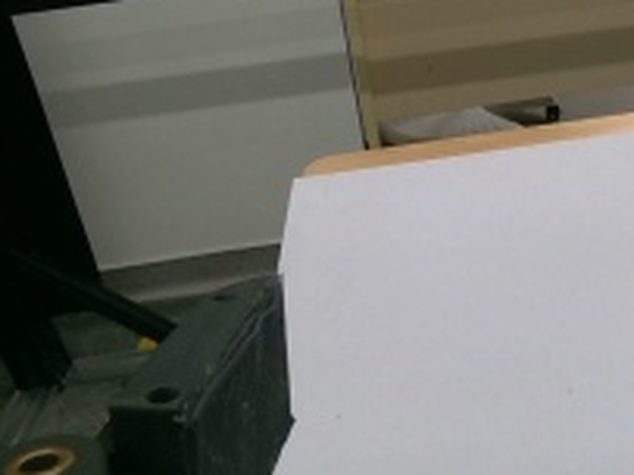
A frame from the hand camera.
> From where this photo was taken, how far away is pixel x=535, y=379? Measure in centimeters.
24.6 centimeters
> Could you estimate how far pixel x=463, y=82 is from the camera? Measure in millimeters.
1481 millimeters
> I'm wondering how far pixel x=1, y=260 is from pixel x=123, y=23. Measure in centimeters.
49.8 centimeters
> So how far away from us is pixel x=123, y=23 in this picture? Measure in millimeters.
1393 millimeters
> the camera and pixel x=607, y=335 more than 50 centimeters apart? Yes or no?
no
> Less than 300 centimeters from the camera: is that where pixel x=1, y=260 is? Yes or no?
yes
